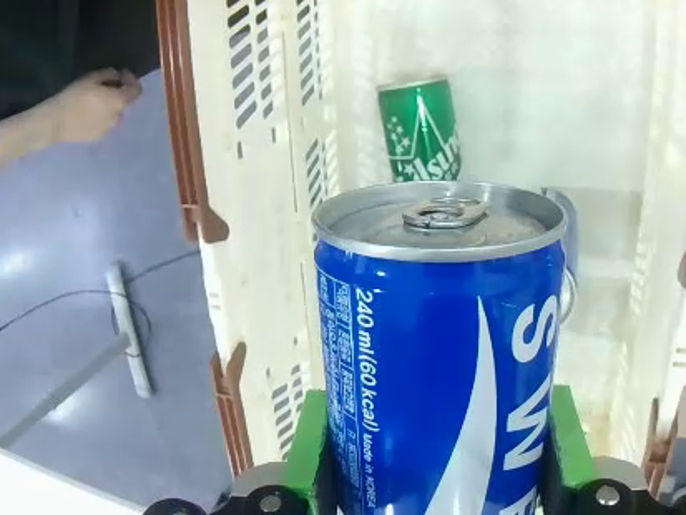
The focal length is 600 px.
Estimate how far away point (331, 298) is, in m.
0.111
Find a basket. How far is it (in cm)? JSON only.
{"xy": [578, 19], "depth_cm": 38.1}
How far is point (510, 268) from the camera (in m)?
0.103
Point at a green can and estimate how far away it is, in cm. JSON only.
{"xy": [416, 110], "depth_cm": 39.2}
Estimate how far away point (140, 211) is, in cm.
165.5
